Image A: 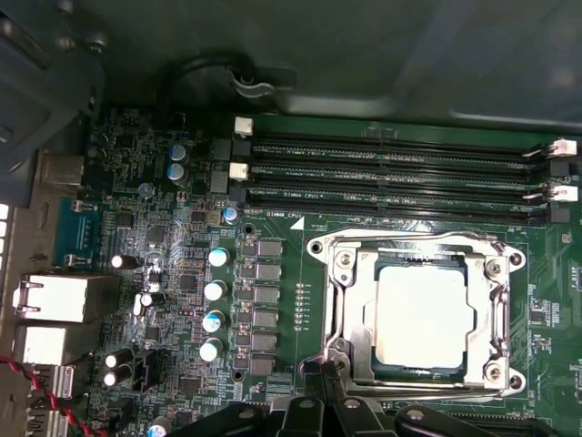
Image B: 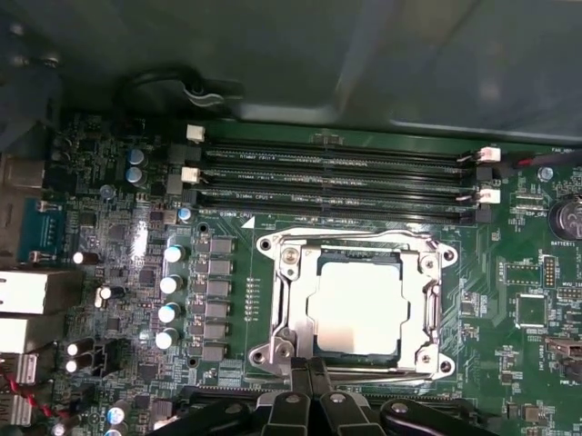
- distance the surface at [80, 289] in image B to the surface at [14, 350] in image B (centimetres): 3.6
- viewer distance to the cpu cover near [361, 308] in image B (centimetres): 17.4
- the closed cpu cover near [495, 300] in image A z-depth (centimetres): 16.1
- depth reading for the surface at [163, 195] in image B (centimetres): 18.3
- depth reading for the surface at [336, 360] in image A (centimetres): 15.8
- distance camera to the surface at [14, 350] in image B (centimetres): 14.8
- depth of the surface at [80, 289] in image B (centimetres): 17.6
